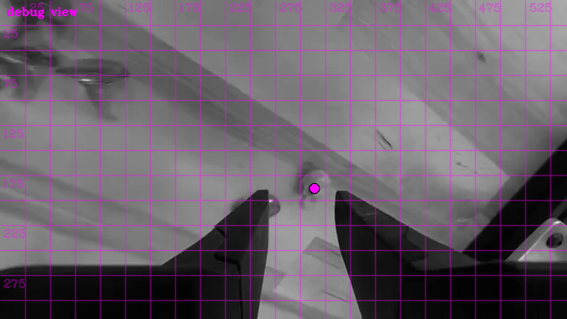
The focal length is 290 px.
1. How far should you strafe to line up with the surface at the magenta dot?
right 6 millimeters
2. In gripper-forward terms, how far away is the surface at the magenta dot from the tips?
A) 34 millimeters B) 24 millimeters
A
